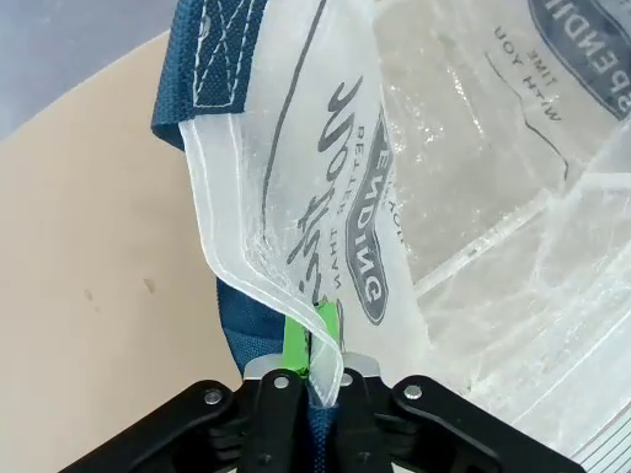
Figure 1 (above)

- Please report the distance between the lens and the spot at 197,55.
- around 9.3 cm
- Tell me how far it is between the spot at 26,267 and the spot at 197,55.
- around 35.9 cm
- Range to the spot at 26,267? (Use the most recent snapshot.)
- around 35.0 cm
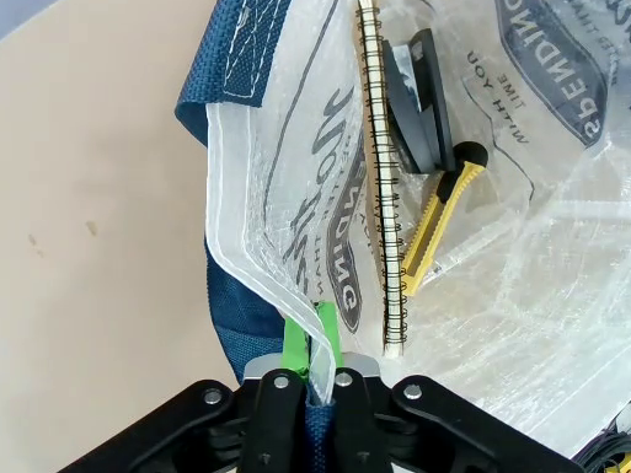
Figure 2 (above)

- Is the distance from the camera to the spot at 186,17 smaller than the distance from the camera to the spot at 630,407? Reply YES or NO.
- YES
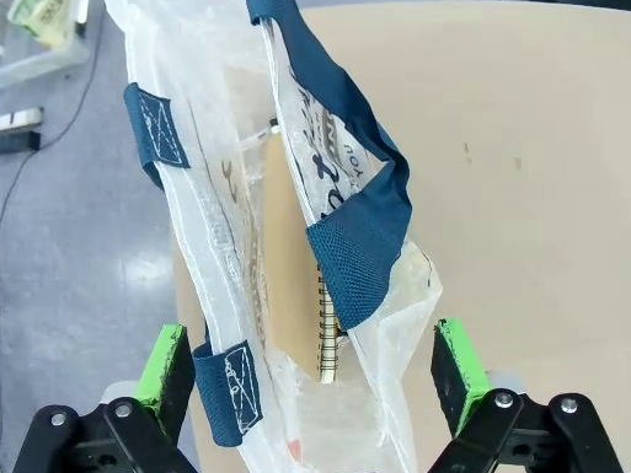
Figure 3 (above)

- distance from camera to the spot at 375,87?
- around 44.3 cm
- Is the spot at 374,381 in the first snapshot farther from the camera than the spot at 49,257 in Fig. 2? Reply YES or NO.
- NO
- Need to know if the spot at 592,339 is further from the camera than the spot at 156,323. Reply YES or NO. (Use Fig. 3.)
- NO
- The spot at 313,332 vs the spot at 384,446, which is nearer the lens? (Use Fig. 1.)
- the spot at 384,446
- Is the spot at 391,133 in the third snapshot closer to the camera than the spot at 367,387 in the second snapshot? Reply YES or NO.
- NO
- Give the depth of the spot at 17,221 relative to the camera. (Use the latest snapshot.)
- around 150.9 cm
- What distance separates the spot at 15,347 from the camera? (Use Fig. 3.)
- around 152.5 cm
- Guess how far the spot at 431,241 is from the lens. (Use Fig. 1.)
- around 36.4 cm
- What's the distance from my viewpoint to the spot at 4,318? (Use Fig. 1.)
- around 34.9 cm
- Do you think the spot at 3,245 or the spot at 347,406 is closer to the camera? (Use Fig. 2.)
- the spot at 347,406
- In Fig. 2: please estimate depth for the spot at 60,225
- around 33.2 cm
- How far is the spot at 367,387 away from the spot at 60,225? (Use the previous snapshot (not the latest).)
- around 31.8 cm
